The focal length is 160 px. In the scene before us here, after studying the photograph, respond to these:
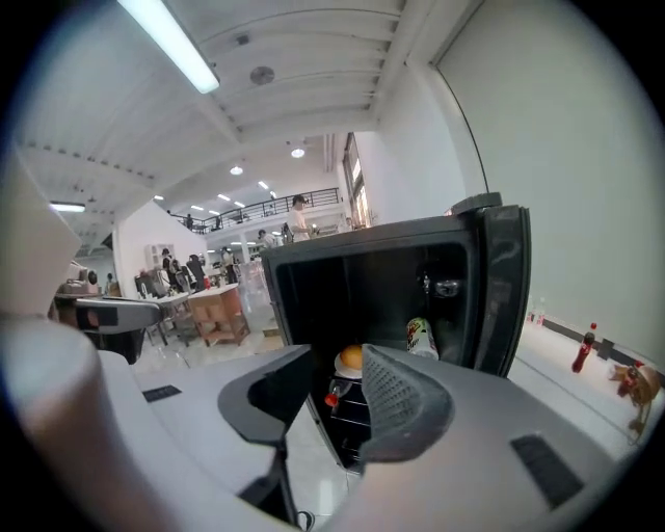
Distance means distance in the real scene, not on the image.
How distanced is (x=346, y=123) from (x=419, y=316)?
267.8cm

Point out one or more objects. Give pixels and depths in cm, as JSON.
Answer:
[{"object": "can", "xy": [420, 336], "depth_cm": 41.2}]

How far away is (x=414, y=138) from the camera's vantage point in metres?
1.263

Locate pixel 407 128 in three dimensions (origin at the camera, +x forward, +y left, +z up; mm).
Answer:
(1297, -789, 1519)

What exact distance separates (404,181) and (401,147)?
0.427 metres

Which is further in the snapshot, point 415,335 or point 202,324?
point 202,324

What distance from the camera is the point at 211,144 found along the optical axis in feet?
5.449

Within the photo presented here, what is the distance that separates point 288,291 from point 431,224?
1.012ft

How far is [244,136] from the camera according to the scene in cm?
170.3

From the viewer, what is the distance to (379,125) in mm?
1870

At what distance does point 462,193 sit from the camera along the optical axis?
2.973 ft

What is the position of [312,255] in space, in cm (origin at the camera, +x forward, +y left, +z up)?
(28.1, 4.2, 2.2)

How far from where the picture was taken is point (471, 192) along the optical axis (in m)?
0.867

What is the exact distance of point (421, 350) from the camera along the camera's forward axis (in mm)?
358

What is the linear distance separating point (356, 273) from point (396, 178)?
1.930 m

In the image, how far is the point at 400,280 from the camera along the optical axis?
1.667 feet

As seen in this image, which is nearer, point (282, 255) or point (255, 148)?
point (282, 255)
